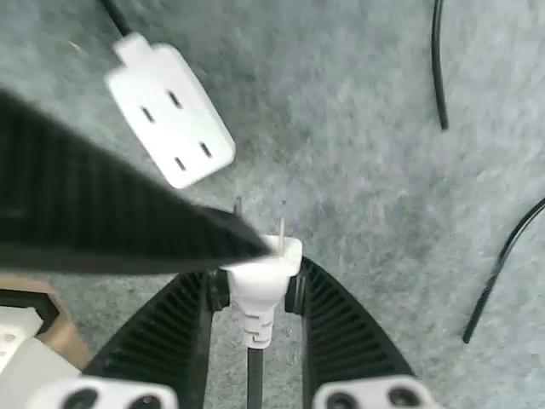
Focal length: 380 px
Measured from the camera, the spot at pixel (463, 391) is 0.25 meters away.
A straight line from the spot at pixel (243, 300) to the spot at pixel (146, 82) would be 0.09 meters long.
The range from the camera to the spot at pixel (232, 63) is 0.16 meters.
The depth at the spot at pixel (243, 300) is 0.11 meters.
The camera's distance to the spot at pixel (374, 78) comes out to 0.17 meters.
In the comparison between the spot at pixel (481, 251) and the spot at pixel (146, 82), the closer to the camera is the spot at pixel (146, 82).
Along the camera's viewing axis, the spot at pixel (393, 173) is 0.19 meters out.
